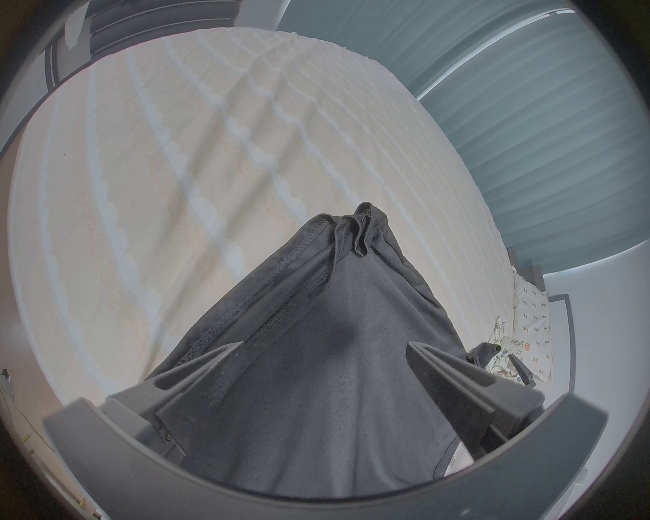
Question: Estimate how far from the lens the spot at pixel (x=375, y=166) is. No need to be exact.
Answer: 256 millimeters

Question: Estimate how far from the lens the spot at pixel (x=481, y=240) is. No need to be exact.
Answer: 507 millimeters

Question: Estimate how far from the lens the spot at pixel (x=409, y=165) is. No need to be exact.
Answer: 325 millimeters

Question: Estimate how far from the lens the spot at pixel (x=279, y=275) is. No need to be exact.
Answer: 139 millimeters

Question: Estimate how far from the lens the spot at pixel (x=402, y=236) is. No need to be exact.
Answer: 244 millimeters

